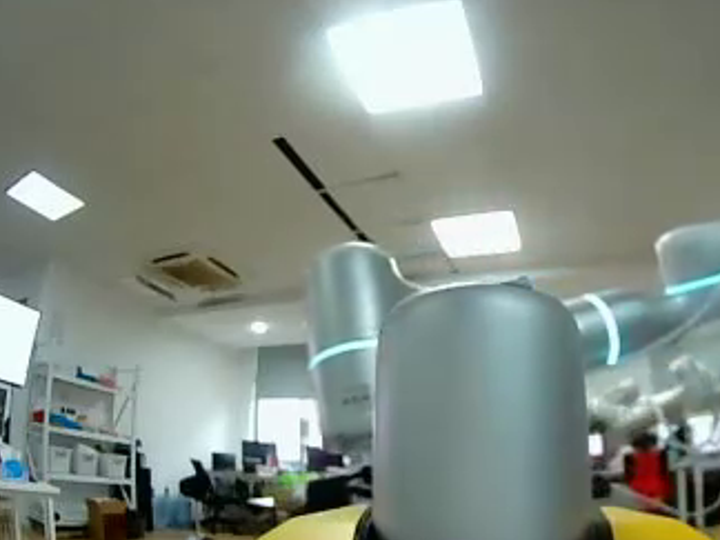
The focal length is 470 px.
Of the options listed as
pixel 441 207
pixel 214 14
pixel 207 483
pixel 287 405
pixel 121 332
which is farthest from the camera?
pixel 287 405

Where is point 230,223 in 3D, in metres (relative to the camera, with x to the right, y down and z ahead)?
(-1.030, -0.367, 3.590)

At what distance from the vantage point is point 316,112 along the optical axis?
8.003 ft

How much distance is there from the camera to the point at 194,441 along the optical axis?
18.311 feet

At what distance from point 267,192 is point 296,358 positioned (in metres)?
3.543

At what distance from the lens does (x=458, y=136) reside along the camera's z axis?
8.362 ft

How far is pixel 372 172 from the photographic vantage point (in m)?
2.919

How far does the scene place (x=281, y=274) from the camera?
4.495m

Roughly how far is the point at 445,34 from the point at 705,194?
90.07 inches

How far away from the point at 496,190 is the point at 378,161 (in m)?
0.827

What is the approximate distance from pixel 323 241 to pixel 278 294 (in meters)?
1.338

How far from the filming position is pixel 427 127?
2500 millimetres

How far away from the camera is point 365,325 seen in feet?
1.317

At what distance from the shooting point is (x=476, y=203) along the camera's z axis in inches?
125.34

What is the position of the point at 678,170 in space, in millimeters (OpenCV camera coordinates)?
(2011, -708, 2499)

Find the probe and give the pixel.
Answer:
[476, 405]

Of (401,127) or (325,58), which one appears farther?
(401,127)

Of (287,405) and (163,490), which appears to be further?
(287,405)
